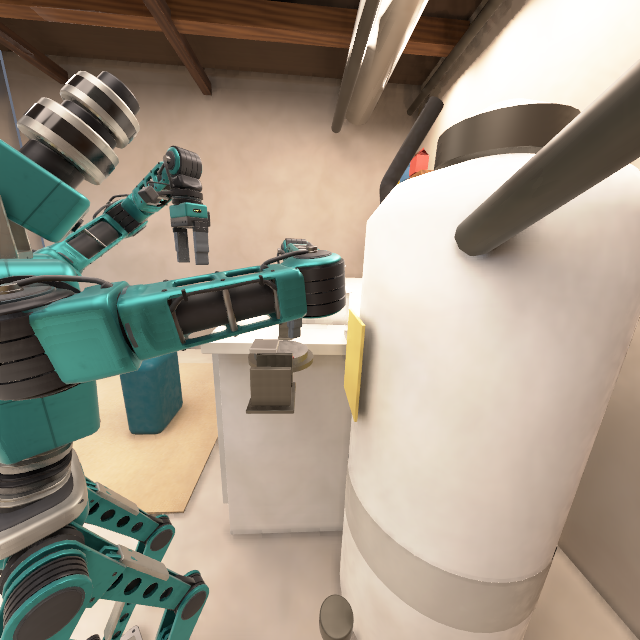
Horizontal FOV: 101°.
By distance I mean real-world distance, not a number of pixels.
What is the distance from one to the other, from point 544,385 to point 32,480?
0.848 meters

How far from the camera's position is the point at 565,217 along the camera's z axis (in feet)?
1.293

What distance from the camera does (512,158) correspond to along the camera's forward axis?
0.458 metres

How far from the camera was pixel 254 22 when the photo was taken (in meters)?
1.790

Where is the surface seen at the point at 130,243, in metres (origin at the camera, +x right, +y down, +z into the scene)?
(-2.054, -0.829, 2.843)

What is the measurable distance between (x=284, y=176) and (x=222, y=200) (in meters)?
0.705

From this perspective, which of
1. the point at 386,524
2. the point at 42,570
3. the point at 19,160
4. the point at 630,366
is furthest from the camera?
the point at 630,366

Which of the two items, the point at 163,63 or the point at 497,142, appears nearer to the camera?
the point at 497,142

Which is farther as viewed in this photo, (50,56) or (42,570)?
(50,56)

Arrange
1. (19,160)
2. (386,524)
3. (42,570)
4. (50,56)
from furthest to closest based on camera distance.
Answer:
(50,56), (386,524), (42,570), (19,160)

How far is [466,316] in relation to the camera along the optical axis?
472 millimetres

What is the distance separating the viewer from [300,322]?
0.684 m

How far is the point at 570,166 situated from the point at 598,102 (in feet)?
0.164

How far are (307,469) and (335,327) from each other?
1.966ft

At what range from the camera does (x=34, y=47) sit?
6.999ft

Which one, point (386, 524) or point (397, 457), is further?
point (386, 524)

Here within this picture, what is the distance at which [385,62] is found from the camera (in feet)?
5.586

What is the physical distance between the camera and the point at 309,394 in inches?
39.19

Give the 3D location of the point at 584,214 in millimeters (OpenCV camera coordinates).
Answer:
(393, -157, 390)

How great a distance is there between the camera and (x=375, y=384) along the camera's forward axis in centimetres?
65.2

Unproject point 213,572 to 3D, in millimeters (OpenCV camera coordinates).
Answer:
(-412, 978, 1016)

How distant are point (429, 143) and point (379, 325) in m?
2.600

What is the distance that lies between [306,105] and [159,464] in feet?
10.675
